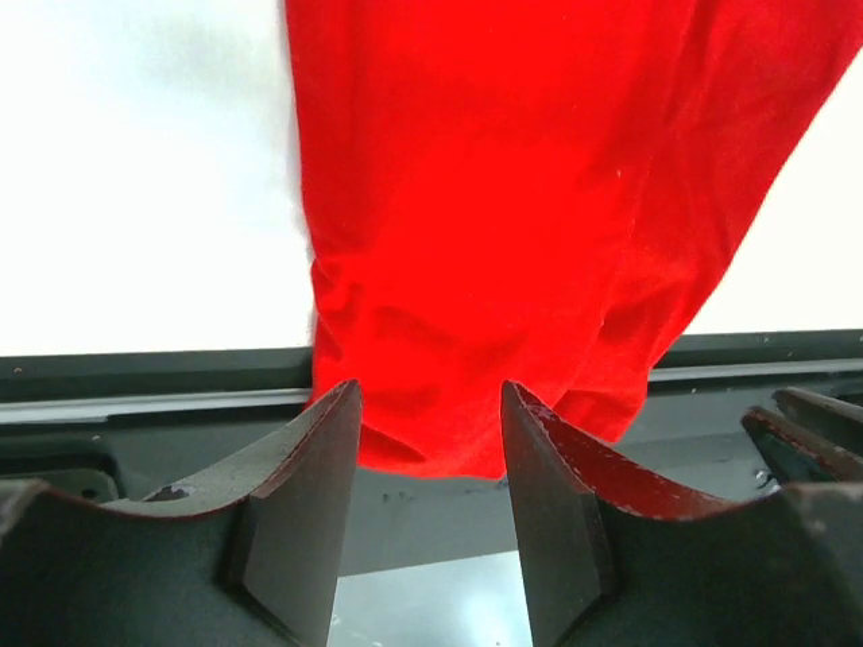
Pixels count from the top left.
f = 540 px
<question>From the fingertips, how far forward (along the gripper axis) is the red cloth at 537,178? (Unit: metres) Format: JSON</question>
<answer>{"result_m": 0.075}</answer>
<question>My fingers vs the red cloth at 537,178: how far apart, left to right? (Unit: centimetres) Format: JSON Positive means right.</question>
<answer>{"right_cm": 4.2}</answer>
